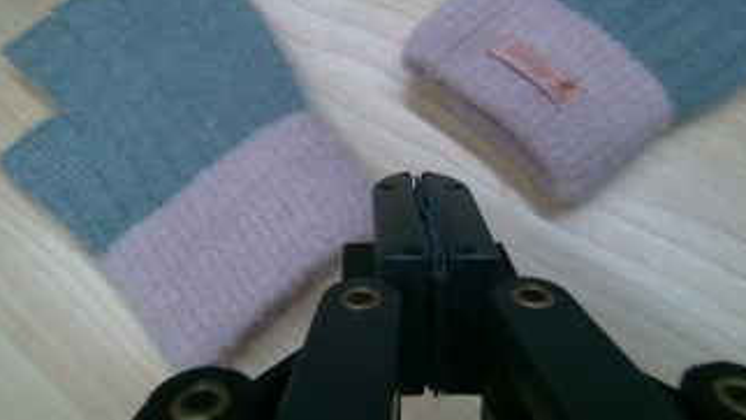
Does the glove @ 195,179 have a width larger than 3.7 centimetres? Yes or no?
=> yes
